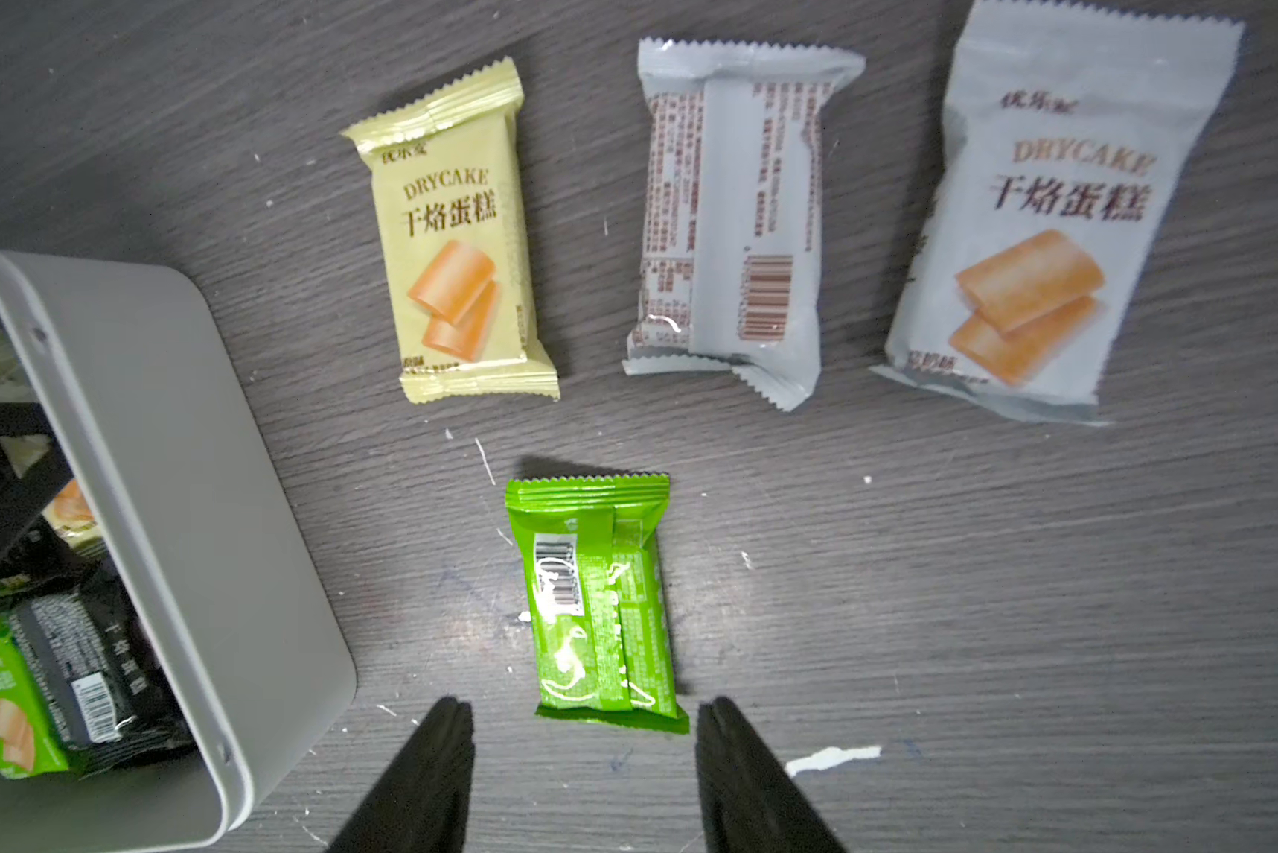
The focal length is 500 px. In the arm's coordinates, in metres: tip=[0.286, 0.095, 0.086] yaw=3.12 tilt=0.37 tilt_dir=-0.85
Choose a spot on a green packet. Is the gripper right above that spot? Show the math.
Green packet: pixel (582, 522)
Where the gripper would land: (658, 563)
Offset right in the picture ≈ -0.025 m
Offset up in the picture ≈ 0.010 m
Picture right, in the arm's axes = (cos(yaw), sin(yaw)) = (cos(3.12), sin(3.12)) = (-1.000, 0.022)
Picture up, in the arm's axes = (-sin(yaw), cos(yaw)) = (-0.022, -1.000)
Move = offset right × picture right + offset up × picture up = -0.025 × (-1.000, 0.022) + 0.010 × (-0.022, -1.000) = (0.025, -0.011) m
Goal = tip + move = (0.286, 0.095) + (0.025, -0.011) = (0.311, 0.084) m
Length of the move = √(0.025² + (-0.011)²) = 0.027 m
Lined up (within 0.02 m)? 0.027 ≥ 0.02, so no
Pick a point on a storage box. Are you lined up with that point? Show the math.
Storage box: pixel (110, 327)
Where the gripper would land: (658, 563)
Offset right in the picture ≈ -0.169 m
Offset up in the picture ≈ 0.067 m
Picture right, in the arm's axes = (cos(yaw), sin(yaw)) = (cos(3.12), sin(3.12)) = (-1.000, 0.022)
Picture up, in the arm's axes = (-sin(yaw), cos(yaw)) = (-0.022, -1.000)
Move = offset right × picture right + offset up × picture up = -0.169 × (-1.000, 0.022) + 0.067 × (-0.022, -1.000) = (0.168, -0.071) m
Goal = tip + move = (0.286, 0.095) + (0.168, -0.071) = (0.454, 0.024) m
Length of the move = √(0.168² + (-0.071)²) = 0.182 m
Lined up (within 0.02 m)? 0.182 ≥ 0.02, so no
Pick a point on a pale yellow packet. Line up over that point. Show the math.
Pale yellow packet: pixel (438, 150)
Where the gripper would land: (658, 563)
Offset right in the picture ≈ -0.067 m
Offset up in the picture ≈ 0.116 m
Picture right, in the arm's axes = (cos(yaw), sin(yaw)) = (cos(3.12), sin(3.12)) = (-1.000, 0.022)
Picture up, in the arm's axes = (-sin(yaw), cos(yaw)) = (-0.022, -1.000)
Move = offset right × picture right + offset up × picture up = -0.067 × (-1.000, 0.022) + 0.116 × (-0.022, -1.000) = (0.064, -0.117) m
Goal = tip + move = (0.286, 0.095) + (0.064, -0.117) = (0.350, -0.022) m
Length of the move = √(0.064² + (-0.117)²) = 0.133 m
Lined up already (within 0.02 m)? 0.133 ≥ 0.02, so no
